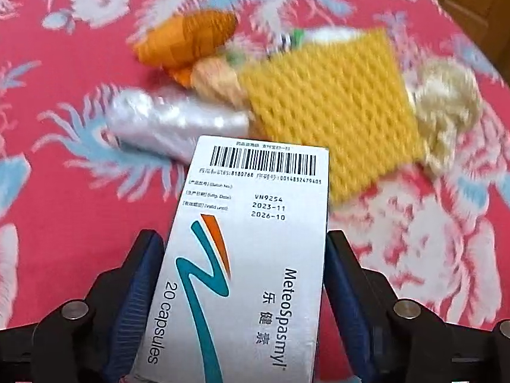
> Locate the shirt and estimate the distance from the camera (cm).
I can't see the shirt here.
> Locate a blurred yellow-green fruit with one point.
This image doesn't seem to have a blurred yellow-green fruit in it.
